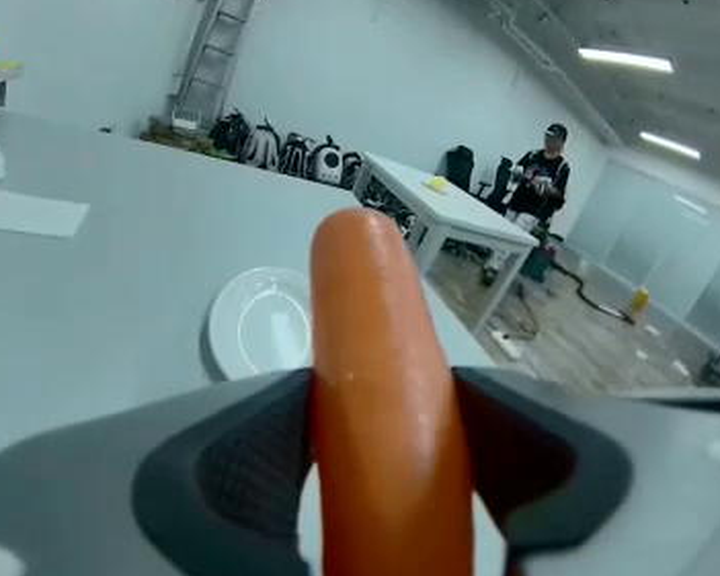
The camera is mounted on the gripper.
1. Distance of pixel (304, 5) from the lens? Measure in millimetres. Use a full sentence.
The distance from the camera to pixel (304, 5) is 2334mm.
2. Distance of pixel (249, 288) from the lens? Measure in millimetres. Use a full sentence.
The distance from the camera to pixel (249, 288) is 316mm.
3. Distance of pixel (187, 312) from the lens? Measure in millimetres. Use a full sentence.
The distance from the camera to pixel (187, 312) is 274mm.
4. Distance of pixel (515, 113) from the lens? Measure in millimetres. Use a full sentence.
The distance from the camera to pixel (515, 113) is 4087mm.
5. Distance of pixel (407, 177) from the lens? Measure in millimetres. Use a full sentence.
The distance from the camera to pixel (407, 177) is 1313mm.
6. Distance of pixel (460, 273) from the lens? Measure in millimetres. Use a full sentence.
The distance from the camera to pixel (460, 273) is 2663mm.
